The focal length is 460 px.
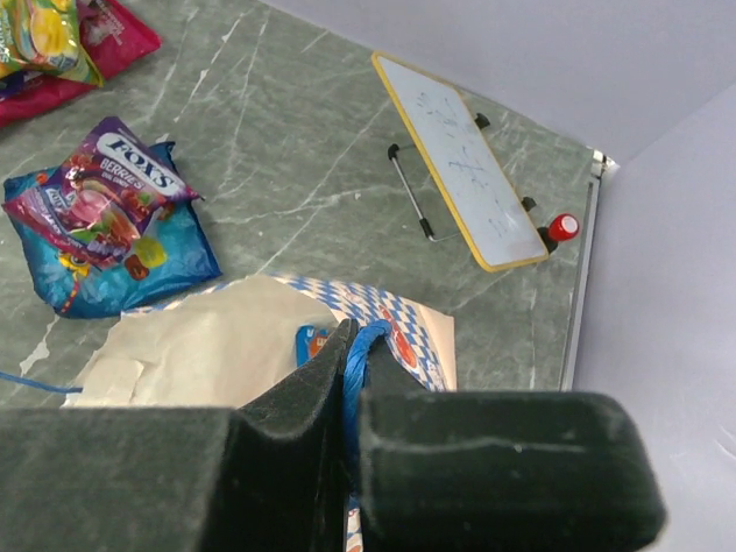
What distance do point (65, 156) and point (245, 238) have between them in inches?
9.28

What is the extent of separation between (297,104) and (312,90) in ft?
0.12

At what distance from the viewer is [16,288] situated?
500 mm

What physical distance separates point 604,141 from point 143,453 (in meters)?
0.83

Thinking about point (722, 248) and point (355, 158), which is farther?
point (355, 158)

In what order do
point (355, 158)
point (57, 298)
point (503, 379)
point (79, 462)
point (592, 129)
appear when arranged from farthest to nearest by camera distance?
point (592, 129) → point (355, 158) → point (503, 379) → point (57, 298) → point (79, 462)

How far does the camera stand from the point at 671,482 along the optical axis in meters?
0.45

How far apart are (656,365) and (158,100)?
2.307 feet

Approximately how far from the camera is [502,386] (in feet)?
1.92

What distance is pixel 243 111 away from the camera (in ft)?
2.06

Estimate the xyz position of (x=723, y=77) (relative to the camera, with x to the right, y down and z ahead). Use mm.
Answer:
(454, -254, 567)

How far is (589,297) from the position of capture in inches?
27.24

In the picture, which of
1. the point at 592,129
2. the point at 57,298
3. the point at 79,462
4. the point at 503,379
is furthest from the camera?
the point at 592,129

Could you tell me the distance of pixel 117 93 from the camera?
0.60m

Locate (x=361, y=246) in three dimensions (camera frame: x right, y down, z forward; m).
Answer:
(-0.008, -0.039, 0.604)

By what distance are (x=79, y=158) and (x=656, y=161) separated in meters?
0.75

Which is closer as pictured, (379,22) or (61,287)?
(61,287)

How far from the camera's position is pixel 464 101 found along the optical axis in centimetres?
69.6

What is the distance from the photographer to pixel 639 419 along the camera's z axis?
0.52m

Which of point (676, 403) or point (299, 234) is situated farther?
point (299, 234)

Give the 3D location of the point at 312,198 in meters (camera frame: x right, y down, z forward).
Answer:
(-0.073, -0.103, 0.609)

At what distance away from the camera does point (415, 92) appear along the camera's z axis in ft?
1.86

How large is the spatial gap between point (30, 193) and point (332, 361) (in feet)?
1.60
